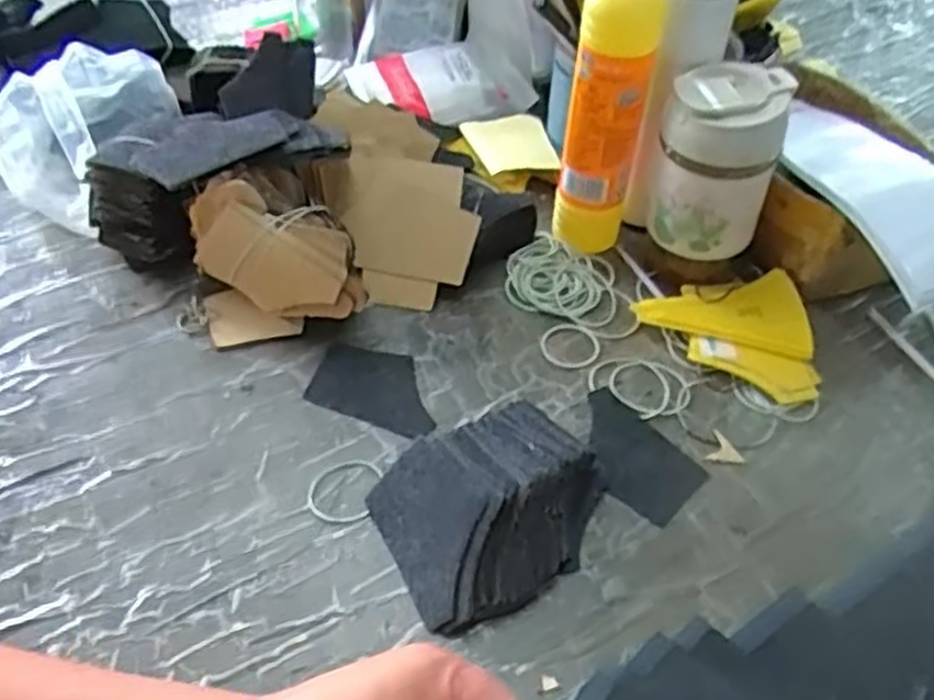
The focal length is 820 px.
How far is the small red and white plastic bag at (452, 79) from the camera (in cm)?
80.6
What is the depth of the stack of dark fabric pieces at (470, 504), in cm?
47.4
